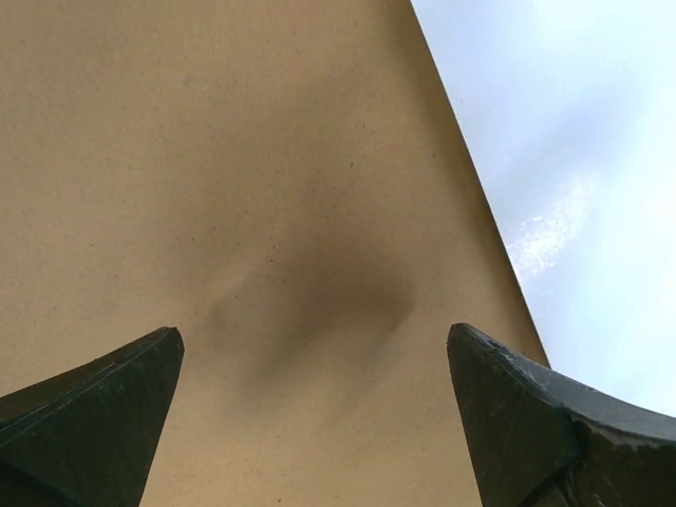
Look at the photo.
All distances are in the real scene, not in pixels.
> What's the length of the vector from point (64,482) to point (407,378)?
Taking depth into account, point (64,482) and point (407,378) are 0.127m apart.
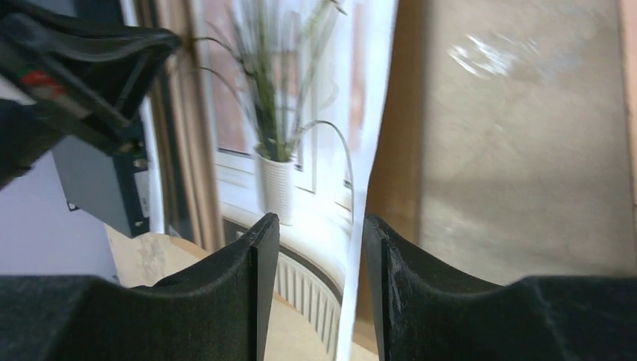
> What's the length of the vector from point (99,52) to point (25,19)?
Taking depth into account, point (99,52) and point (25,19) are 0.035m apart.
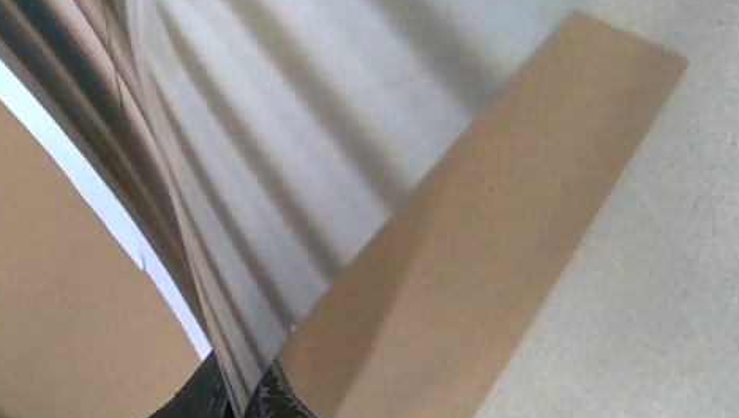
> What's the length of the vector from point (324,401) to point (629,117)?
Taking depth into account, point (324,401) and point (629,117) are 0.172m apart.
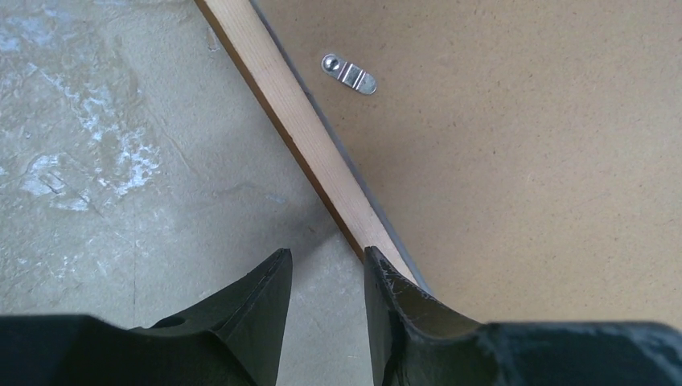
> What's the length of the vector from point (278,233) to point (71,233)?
Taking depth into account, point (278,233) and point (71,233) are 0.082m apart.
